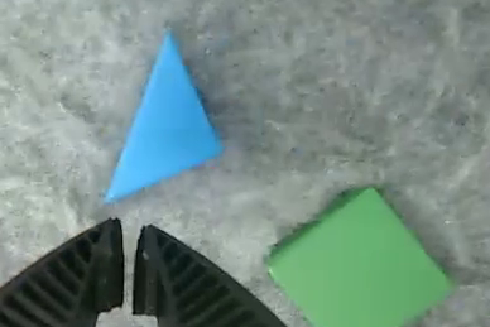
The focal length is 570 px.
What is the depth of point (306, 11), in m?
0.155
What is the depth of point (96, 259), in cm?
11.3
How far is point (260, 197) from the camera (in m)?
0.163
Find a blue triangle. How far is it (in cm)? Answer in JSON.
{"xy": [163, 125], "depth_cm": 15.4}
